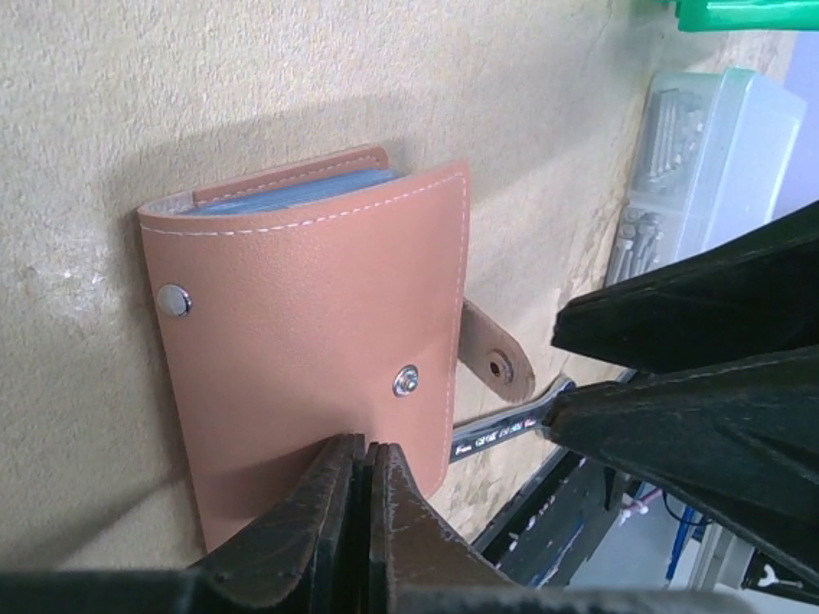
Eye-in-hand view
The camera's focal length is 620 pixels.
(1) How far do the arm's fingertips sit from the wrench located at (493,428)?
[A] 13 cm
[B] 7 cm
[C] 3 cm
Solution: A
